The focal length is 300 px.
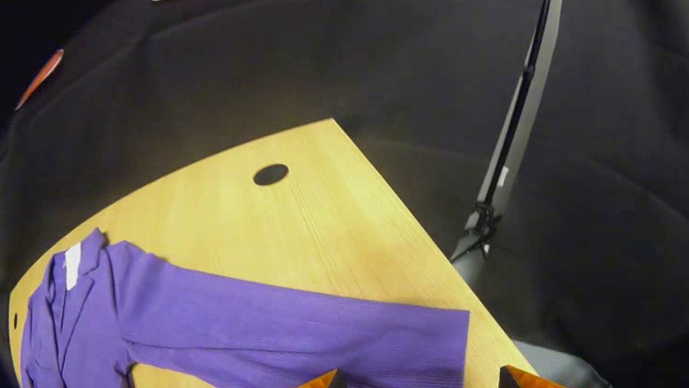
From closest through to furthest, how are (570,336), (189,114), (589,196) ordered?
(189,114)
(589,196)
(570,336)

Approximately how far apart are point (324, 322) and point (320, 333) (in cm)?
1.2

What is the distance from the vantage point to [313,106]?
548mm

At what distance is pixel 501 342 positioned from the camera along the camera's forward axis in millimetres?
197

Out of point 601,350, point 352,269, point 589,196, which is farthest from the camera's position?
point 601,350

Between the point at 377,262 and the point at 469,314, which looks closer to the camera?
the point at 469,314

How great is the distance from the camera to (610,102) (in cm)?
37.6

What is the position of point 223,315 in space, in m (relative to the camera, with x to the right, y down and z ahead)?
(-0.128, 0.126, 0.259)

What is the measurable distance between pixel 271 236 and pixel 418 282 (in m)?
0.18

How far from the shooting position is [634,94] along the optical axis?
1.057 feet

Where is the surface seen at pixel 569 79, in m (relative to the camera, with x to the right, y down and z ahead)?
(0.406, -0.294, 0.424)

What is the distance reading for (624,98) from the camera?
345 millimetres

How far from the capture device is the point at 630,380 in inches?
17.92

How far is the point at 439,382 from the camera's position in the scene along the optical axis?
0.17 m

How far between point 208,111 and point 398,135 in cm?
37.9

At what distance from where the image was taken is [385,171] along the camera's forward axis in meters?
0.68

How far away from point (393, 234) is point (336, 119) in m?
0.34

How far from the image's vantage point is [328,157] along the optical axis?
48.4 cm

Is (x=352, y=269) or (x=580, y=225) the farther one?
(x=580, y=225)

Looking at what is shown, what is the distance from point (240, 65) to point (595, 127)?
2.145ft

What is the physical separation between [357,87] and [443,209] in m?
0.46

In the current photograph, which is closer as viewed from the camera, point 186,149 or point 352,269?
point 352,269

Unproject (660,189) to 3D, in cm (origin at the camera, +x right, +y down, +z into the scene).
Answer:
(61.1, -6.5, 34.4)
